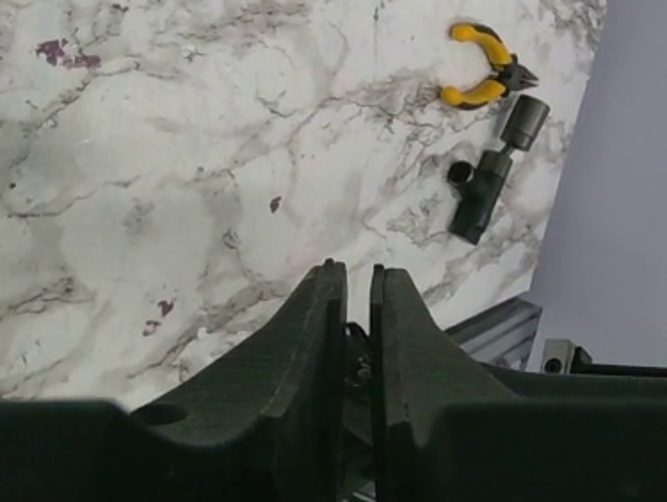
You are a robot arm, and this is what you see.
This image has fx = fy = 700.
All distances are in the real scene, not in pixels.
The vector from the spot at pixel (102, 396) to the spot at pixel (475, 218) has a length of thirty-two centimetres.
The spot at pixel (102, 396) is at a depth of thirty-three centimetres.
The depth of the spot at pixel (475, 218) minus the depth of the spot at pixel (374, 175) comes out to ten centimetres.
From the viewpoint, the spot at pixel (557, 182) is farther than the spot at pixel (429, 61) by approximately twenty-nine centimetres.
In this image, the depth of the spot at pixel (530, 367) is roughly eighty-three centimetres.
